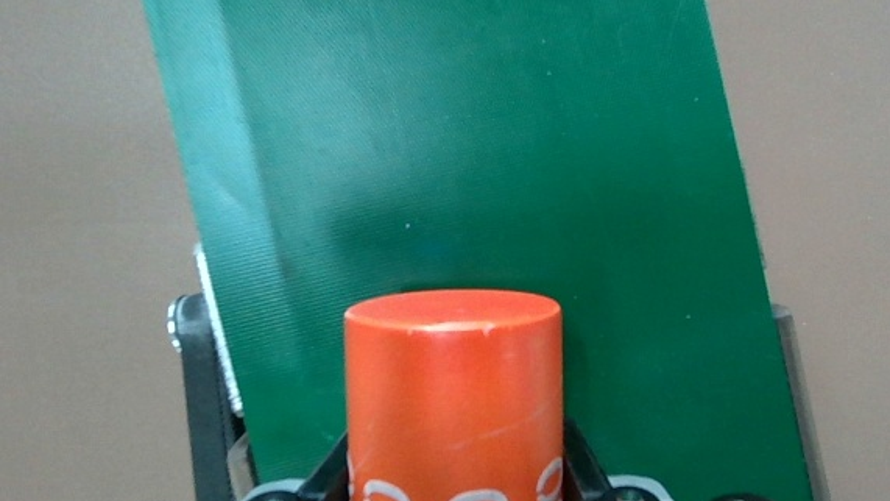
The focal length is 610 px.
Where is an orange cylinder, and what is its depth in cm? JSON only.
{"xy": [455, 406], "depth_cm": 10.2}
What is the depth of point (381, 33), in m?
0.161
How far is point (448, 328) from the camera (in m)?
0.102
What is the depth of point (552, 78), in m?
0.165
